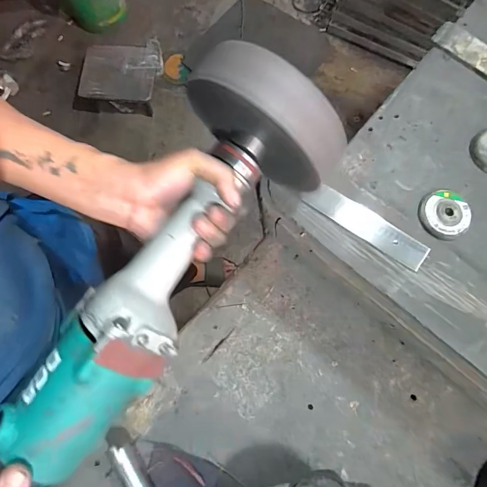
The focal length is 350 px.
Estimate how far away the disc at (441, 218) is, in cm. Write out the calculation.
Opposite edges: (417, 215), (471, 215)
True size ≈ 9.0 cm
Size in pixels = 471 − 417 = 54 px
Depth = focal length × true size / size in pixels = 350 × 9.0 / 54 = 58.3 cm
